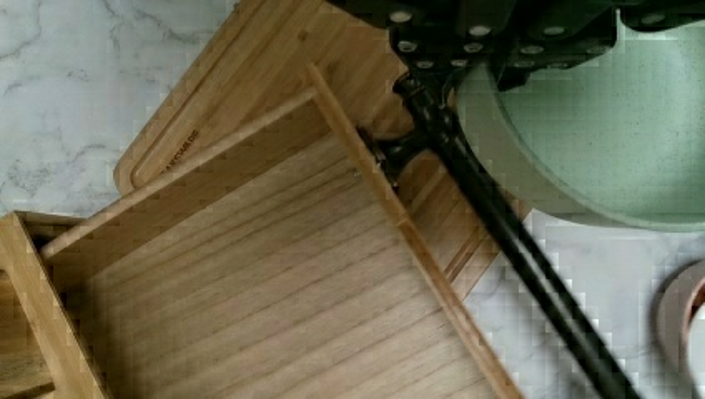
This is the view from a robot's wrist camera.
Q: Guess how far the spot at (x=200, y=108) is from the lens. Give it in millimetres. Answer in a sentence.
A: Along the camera's viewing axis, the spot at (x=200, y=108) is 436 mm out.
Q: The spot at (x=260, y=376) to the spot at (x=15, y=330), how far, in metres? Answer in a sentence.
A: The Euclidean distance from the spot at (x=260, y=376) to the spot at (x=15, y=330) measures 0.164 m.
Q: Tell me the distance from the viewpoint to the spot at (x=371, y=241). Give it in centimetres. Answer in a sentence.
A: From where the picture was taken, the spot at (x=371, y=241) is about 39.1 cm away.
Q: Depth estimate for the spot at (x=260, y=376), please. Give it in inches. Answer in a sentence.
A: The spot at (x=260, y=376) is at a depth of 15.2 in.
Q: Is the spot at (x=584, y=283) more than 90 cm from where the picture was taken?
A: no
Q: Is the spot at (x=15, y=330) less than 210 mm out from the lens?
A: no
